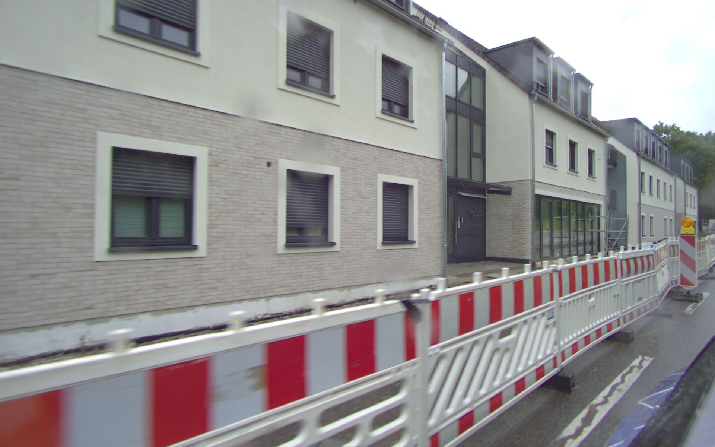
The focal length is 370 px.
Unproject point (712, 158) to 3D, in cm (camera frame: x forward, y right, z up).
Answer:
(5245, 5102, 837)

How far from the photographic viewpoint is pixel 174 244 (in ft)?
18.3

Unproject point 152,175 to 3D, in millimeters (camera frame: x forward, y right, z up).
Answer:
(5399, -2924, 615)

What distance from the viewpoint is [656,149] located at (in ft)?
94.3

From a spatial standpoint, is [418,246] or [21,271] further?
[418,246]

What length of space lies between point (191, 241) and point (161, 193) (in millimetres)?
827

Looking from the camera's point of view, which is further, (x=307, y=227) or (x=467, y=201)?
(x=467, y=201)

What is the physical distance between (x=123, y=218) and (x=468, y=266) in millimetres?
9622

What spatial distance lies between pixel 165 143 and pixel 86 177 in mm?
1086

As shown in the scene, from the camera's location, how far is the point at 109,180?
4923 mm

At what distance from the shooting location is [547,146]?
47.2 feet

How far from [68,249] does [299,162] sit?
12.1 ft

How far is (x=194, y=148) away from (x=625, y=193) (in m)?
28.1

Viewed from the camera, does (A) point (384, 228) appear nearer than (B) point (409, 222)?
Yes

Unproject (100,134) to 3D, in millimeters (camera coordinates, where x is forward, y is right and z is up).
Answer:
(4849, -3312, 1071)

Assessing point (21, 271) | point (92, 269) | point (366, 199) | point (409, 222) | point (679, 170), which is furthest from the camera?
point (679, 170)

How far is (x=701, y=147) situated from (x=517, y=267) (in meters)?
52.8

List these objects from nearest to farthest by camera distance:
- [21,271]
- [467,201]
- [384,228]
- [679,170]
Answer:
[21,271] → [384,228] → [467,201] → [679,170]

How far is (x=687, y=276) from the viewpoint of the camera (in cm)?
767

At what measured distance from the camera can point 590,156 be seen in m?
17.6

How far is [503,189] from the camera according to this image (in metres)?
14.2

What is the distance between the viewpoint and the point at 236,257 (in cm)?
604

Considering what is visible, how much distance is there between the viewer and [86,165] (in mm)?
4757
